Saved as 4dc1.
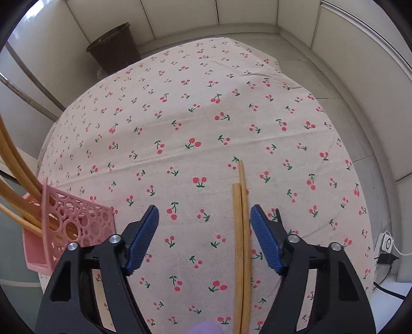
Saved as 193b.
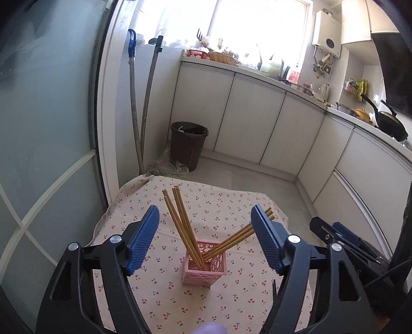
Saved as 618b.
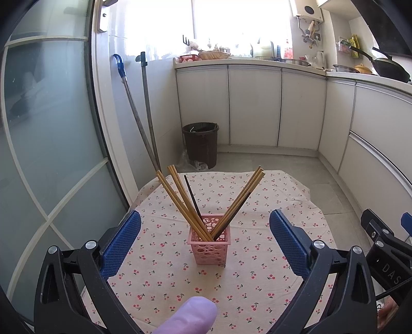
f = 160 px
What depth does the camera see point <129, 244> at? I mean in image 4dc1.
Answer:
Approx. 6.7 cm.
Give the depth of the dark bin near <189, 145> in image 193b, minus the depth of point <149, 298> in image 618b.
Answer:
75.8 cm.
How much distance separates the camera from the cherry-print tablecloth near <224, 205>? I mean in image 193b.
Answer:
Approx. 53.0 cm.
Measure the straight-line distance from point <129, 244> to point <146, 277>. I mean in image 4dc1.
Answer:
Approx. 10.4 cm.
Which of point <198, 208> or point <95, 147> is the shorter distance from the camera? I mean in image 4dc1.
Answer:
Point <198, 208>.
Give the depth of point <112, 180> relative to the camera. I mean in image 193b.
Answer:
Approx. 42.5 cm.
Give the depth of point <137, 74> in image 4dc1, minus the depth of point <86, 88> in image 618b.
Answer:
-4.0 cm.
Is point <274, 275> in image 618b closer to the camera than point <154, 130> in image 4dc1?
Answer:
No.
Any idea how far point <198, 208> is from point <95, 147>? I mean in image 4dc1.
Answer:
Approx. 18.0 cm.
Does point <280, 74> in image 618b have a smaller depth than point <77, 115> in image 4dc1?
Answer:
No.
